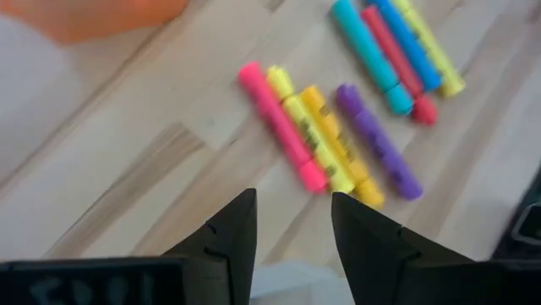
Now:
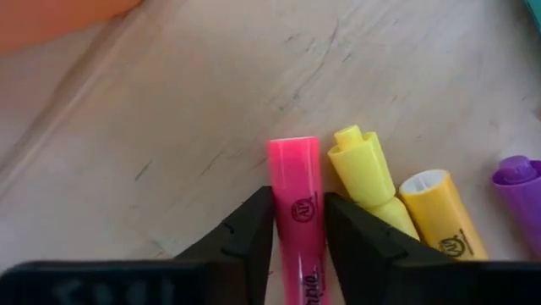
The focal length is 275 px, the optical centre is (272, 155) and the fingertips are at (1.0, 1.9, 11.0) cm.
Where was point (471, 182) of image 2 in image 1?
[328, 93]
